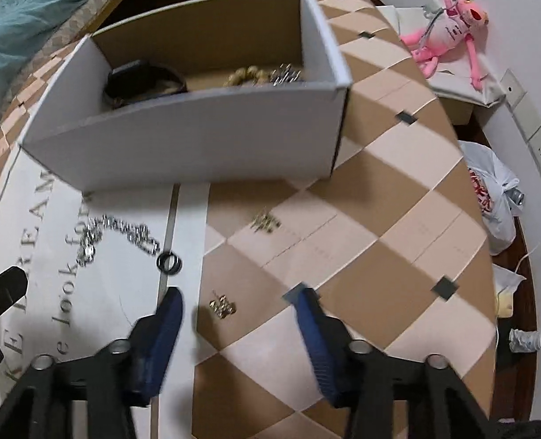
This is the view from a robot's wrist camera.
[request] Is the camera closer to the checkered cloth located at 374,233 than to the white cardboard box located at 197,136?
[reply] nope
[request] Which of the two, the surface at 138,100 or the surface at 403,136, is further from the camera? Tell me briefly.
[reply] It would be the surface at 138,100.
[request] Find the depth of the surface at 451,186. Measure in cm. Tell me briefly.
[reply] Estimated at 15.1 centimeters.
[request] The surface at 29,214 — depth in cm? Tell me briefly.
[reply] The depth is 16.9 centimeters.
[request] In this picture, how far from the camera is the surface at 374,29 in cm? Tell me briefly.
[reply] 22.4 centimeters.
